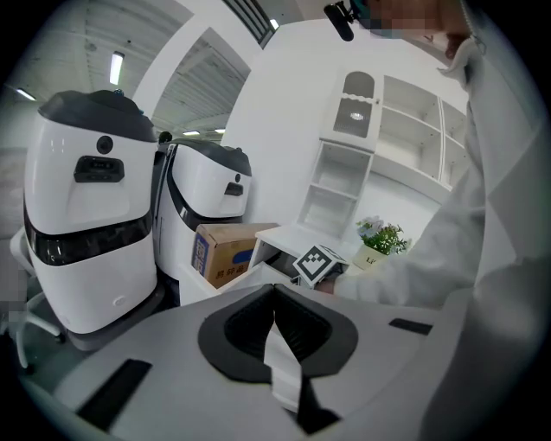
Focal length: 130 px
Which one's nearer, point (310, 212) or point (266, 203)?
a. point (266, 203)
b. point (310, 212)
Answer:
b. point (310, 212)
Which one's nearer, point (314, 276) or point (368, 152)?
a. point (368, 152)
b. point (314, 276)
Answer:
b. point (314, 276)
Which one's nearer, point (389, 168) or point (318, 254)?
a. point (318, 254)
b. point (389, 168)
Answer:
a. point (318, 254)
What's the depth to point (327, 156)?
a. 131.7 cm
b. 78.3 cm
Answer:
b. 78.3 cm
Between point (327, 156) and point (389, 168), how far is it?
a. 78.8 cm
b. 38.7 cm
c. 160.4 cm
d. 326.6 cm
Answer:
b. 38.7 cm
